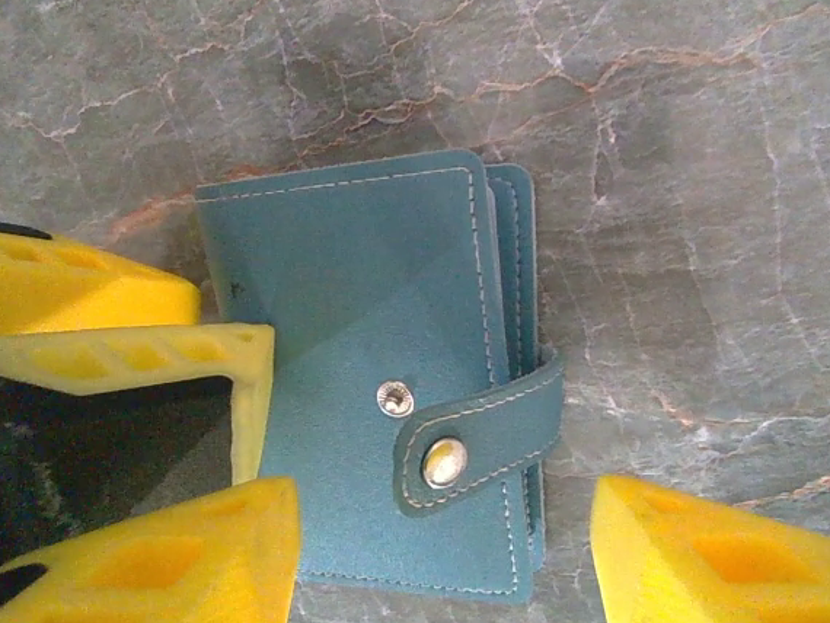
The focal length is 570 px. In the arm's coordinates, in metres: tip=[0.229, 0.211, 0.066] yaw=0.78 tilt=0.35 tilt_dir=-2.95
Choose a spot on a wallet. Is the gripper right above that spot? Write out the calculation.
Wallet: pixel (389, 270)
Spot straight below the gripper: (467, 454)
Offset right in the picture ≈ -0.021 m
Offset up in the picture ≈ 0.031 m
Picture right, in the arm's axes = (cos(yaw), sin(yaw)) = (cos(0.78), sin(0.78)) = (0.711, 0.703)
Picture up, in the arm's axes = (-sin(yaw), cos(yaw)) = (-0.703, 0.711)
Move = offset right · picture right + offset up · picture up = -0.021 · (0.711, 0.703) + 0.031 · (-0.703, 0.711) = (-0.037, 0.007) m
Target = tip + move = (0.229, 0.211) + (-0.037, 0.007) = (0.192, 0.218) m
Length of the move = √((-0.037)² + 0.007²) = 0.038 m
Lined up (within 0.02 m)? 0.038 ≥ 0.02, so no
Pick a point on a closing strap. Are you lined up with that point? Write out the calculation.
Closing strap: pixel (506, 427)
Spot straight below the gripper: (467, 454)
Offset right in the picture ≈ 0.004 m
Offset up in the picture ≈ 0.001 m
Picture right, in the arm's axes = (cos(yaw), sin(yaw)) = (cos(0.78), sin(0.78)) = (0.711, 0.703)
Picture up, in the arm's axes = (-sin(yaw), cos(yaw)) = (-0.703, 0.711)
Move = offset right · picture right + offset up · picture up = 0.004 · (0.711, 0.703) + 0.001 · (-0.703, 0.711) = (0.002, 0.004) m
Target = tip + move = (0.229, 0.211) + (0.002, 0.004) = (0.231, 0.215) m
Length of the move = √(0.002² + 0.004²) = 0.004 m
Lined up (within 0.02 m)? 0.004 < 0.02, so yes
